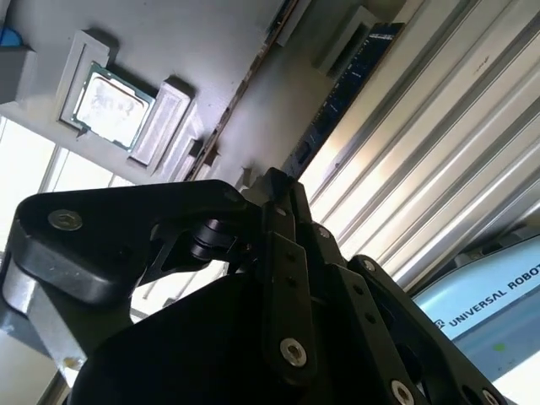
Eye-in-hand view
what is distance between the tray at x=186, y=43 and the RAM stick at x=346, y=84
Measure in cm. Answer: 9.5
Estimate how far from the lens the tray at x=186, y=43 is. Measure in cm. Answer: 18.4
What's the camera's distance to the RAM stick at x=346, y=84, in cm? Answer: 14.6
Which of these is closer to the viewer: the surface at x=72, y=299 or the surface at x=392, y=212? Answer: surface at x=72, y=299
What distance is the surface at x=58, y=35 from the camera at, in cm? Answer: 18.1
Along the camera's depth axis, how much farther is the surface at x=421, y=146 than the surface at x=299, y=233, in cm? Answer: 9.6
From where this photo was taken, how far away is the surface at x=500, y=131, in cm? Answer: 21.4
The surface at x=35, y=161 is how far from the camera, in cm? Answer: 22.1
